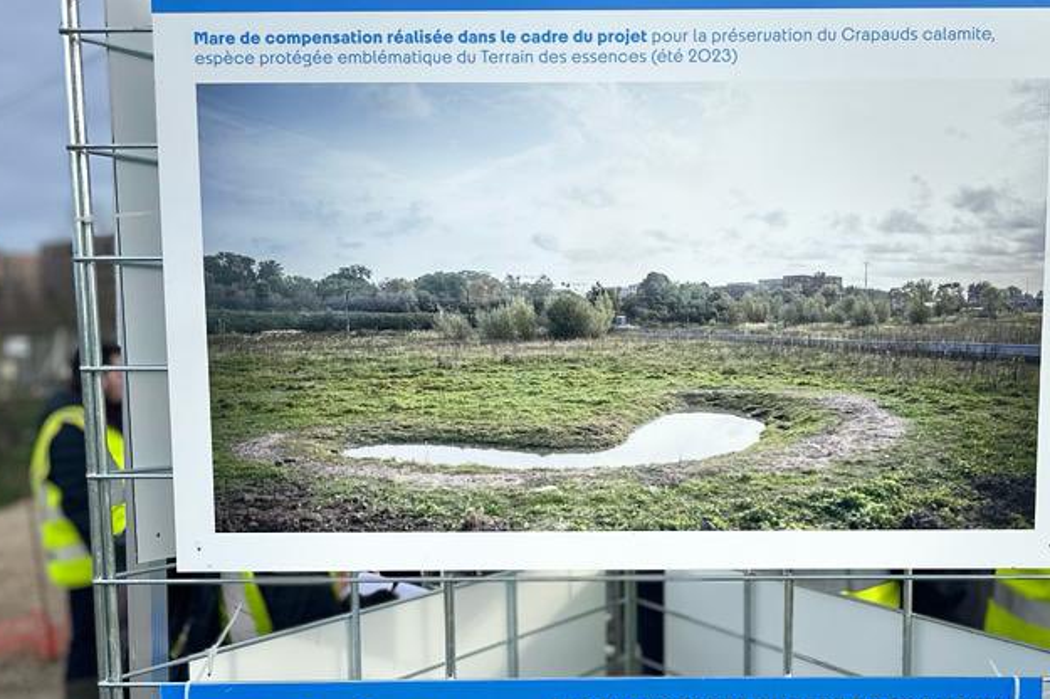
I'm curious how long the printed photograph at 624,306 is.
End to end, the printed photograph at 624,306 spans about 0.74 meters.
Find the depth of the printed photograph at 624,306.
The printed photograph at 624,306 appears at a camera distance of 1.21 meters.
